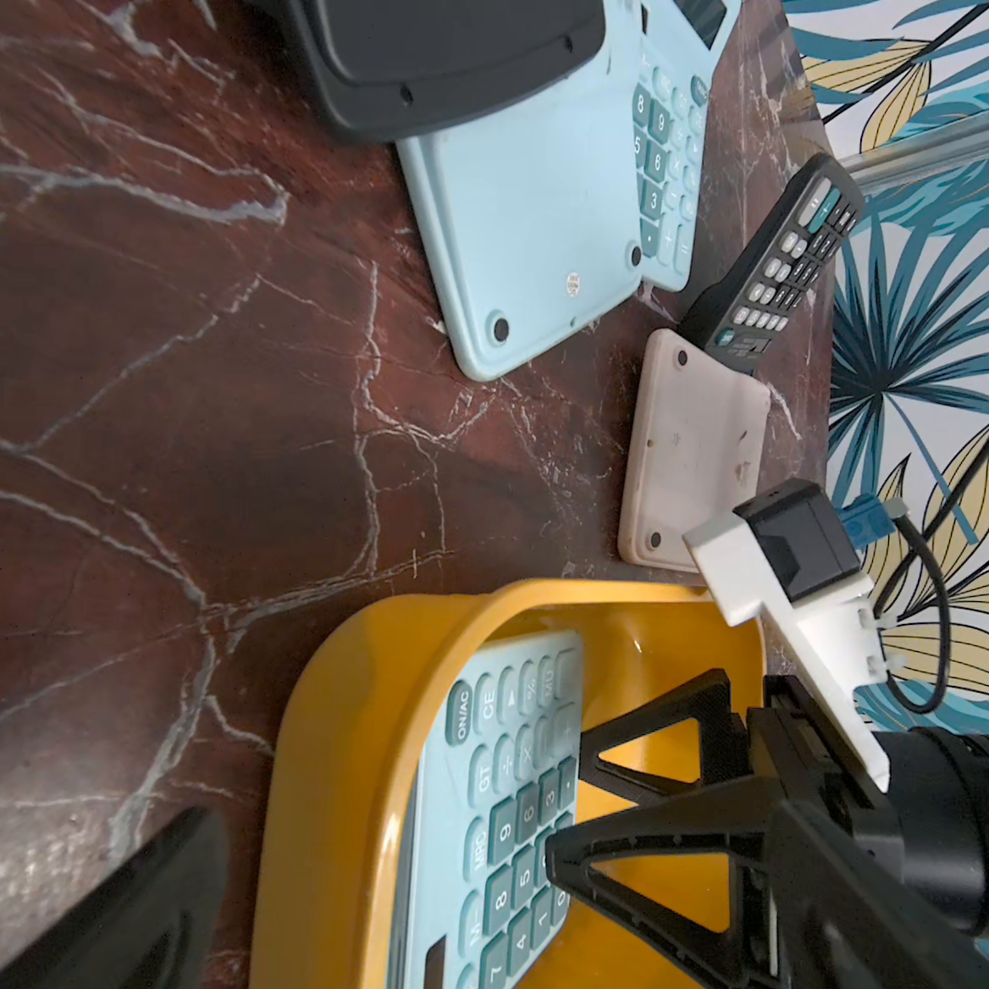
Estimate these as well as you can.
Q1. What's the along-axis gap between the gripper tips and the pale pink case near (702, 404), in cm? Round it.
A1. The pale pink case near (702, 404): 25cm.

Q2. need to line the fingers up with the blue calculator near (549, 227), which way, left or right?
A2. Right, that's it.

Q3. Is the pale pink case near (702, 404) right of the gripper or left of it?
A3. Right!

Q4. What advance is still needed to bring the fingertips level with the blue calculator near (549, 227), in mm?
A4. Close to 170mm.

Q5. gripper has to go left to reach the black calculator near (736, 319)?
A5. nope

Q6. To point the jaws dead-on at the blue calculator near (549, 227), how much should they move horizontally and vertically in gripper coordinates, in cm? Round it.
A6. The alignment correction needed for the blue calculator near (549, 227) in the gripper's own frame is 2cm to the right and 8cm up.

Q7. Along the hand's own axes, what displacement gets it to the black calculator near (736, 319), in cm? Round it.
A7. It's 14cm to the right, 3cm up and 29cm forward in the gripper's frame.

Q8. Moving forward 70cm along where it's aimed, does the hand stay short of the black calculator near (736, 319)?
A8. nope

